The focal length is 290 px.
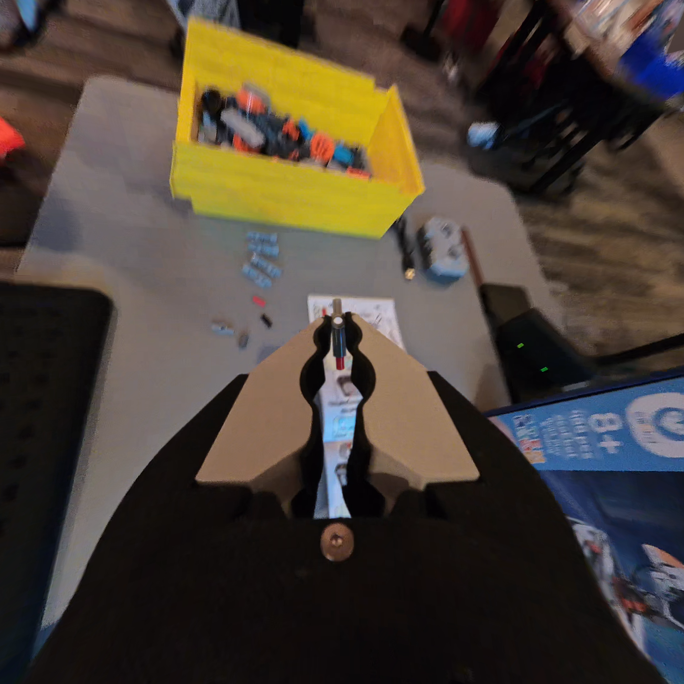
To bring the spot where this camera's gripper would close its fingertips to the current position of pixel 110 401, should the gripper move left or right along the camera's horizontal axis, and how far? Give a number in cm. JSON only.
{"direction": "left", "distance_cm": 21.1}

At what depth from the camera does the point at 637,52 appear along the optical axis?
1380 mm

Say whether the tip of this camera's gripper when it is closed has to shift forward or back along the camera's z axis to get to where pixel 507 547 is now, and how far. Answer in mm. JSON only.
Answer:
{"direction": "back", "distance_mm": 101}

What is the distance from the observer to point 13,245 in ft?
1.22

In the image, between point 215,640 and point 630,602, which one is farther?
point 630,602

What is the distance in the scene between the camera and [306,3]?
211.7cm

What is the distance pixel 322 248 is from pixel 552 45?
7.857ft

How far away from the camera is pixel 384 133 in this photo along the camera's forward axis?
0.45 m

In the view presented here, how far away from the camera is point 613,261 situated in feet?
7.07

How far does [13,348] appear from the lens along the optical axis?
0.782 ft

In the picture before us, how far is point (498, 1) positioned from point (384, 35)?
1.21 m

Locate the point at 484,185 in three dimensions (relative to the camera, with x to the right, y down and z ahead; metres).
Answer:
(0.304, -0.334, 0.612)

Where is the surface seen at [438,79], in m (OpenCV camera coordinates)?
(0.792, -2.146, 2.351)

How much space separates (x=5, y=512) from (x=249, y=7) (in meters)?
2.33

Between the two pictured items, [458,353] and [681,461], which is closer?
[681,461]

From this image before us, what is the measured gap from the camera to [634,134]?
6.335 ft

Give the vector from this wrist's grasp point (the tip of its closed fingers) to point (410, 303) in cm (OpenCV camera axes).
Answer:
(10.4, -4.4, 27.2)

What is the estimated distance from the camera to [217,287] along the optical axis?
338 mm

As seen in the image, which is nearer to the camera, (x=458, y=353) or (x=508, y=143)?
(x=458, y=353)

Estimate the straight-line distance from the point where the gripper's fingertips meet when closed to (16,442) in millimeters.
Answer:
269

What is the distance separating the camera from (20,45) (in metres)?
0.21

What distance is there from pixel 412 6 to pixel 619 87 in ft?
8.08

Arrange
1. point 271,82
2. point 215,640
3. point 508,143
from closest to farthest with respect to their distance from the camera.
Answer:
point 215,640 → point 271,82 → point 508,143

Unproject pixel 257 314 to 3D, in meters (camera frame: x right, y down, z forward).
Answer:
(-0.101, -0.033, 0.342)

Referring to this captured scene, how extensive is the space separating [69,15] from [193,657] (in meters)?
2.43

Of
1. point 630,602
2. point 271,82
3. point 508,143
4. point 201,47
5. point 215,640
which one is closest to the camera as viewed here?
point 215,640

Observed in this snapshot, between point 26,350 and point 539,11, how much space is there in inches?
116.78
